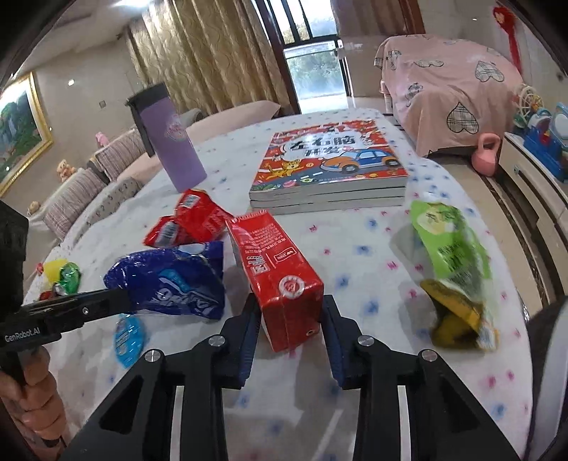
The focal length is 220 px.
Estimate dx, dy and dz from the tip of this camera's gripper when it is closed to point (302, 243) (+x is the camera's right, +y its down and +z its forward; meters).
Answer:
(0.010, -0.036, 0.058)

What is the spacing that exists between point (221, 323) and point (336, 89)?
361.2cm

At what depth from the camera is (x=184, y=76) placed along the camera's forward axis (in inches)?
62.72

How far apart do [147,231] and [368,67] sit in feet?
11.162

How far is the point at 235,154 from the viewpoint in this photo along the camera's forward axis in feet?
1.271

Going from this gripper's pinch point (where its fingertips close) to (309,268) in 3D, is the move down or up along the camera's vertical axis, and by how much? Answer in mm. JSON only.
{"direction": "up", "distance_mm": 24}

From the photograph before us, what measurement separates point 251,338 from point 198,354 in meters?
0.027

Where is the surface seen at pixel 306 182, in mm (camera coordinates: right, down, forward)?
(17, -58, 203)

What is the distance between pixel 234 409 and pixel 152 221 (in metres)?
0.304

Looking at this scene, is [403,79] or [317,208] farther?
[403,79]

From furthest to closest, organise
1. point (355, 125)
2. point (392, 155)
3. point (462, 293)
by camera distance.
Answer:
point (355, 125) > point (392, 155) > point (462, 293)

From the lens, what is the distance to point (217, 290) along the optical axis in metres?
0.146

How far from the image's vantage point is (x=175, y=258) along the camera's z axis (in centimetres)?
13.3

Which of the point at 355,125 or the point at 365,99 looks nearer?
the point at 355,125

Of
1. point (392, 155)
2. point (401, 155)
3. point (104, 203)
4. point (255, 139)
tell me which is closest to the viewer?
point (392, 155)

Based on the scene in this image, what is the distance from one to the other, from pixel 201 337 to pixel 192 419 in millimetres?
118

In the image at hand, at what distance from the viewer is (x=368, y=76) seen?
2301 millimetres

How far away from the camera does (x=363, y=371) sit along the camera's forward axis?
0.064 meters

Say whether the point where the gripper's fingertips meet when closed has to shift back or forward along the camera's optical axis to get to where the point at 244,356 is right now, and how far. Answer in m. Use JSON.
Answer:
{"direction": "back", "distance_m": 0.054}

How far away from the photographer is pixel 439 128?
0.836 m

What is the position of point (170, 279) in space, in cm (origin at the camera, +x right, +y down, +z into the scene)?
(-8.0, 2.5, 13.1)

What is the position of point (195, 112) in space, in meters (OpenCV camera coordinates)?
(-0.954, -1.341, 1.805)

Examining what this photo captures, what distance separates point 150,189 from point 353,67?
3.299 m

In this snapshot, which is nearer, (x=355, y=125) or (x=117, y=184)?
(x=355, y=125)

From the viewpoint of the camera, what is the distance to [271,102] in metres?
1.622

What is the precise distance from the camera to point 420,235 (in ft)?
0.430

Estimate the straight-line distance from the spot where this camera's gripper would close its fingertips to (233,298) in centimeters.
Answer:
5.8
